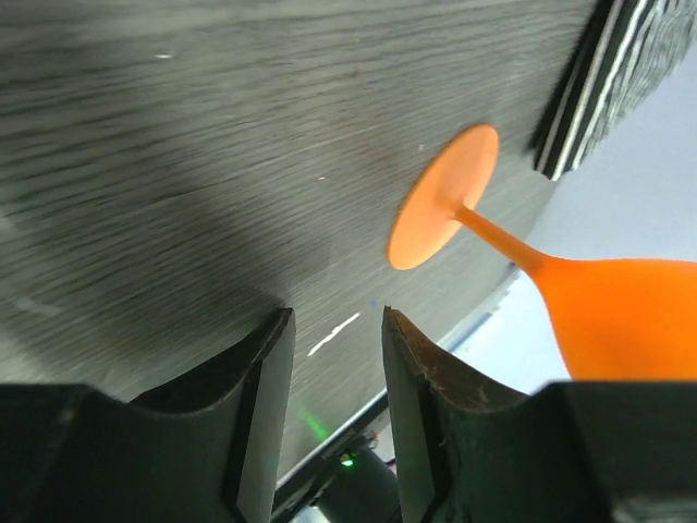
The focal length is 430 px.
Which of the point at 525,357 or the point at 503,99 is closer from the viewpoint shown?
the point at 503,99

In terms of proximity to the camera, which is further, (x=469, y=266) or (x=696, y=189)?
(x=696, y=189)

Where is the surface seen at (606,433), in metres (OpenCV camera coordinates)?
(0.020, 0.013, 0.033)

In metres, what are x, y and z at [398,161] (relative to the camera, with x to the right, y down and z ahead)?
(0.019, -0.035, 0.143)

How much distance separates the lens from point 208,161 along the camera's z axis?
0.285ft

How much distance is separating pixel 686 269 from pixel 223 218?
15.5cm

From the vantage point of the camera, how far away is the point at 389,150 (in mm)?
135

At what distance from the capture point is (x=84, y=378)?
0.099 meters

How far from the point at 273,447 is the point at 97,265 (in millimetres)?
61

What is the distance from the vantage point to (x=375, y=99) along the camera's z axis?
0.373ft

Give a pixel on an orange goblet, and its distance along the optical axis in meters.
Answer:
(610, 300), 0.148 meters

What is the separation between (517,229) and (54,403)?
0.366m

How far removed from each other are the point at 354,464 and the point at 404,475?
255mm

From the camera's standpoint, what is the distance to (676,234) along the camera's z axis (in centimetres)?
38.0

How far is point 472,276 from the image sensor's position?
0.339 m

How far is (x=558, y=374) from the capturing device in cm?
53.5

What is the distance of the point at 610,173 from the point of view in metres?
0.395

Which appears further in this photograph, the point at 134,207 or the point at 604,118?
the point at 604,118
